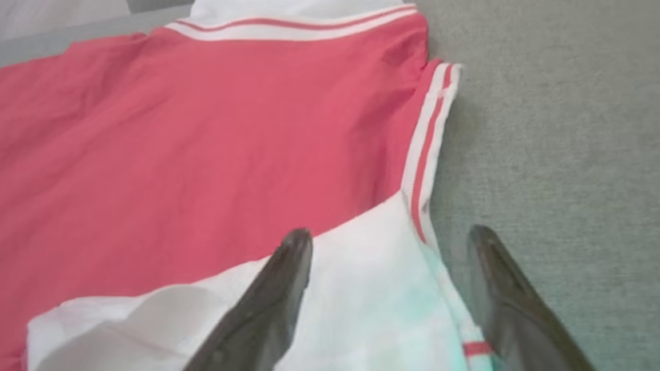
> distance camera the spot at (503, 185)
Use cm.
15.6 cm
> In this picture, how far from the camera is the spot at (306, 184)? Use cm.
16.8 cm
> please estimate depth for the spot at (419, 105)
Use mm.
174 mm
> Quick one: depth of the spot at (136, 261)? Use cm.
17.7 cm
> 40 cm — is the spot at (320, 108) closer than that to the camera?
yes
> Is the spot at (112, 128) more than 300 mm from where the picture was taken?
no
